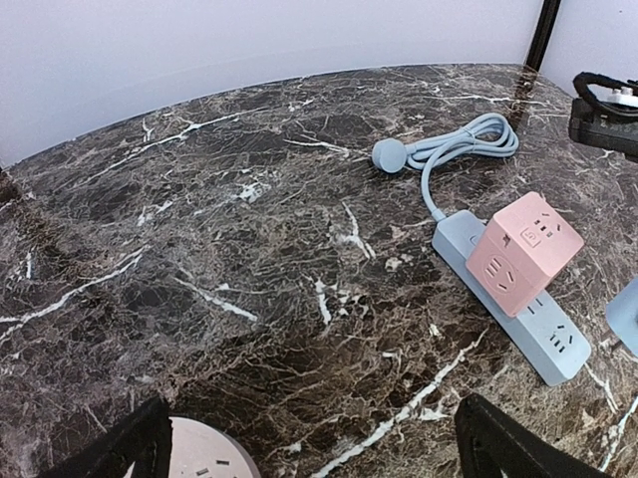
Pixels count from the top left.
Input: Would the gripper have to move left or right to meet the pink plastic socket cube? Tell me briefly.
Output: Right, as far as I can tell.
Input: What vertical jog, in the gripper's frame, puts the fingertips in line with the pink plastic socket cube? Tell me briefly.
Output: 0.3 inches up in the tool frame.
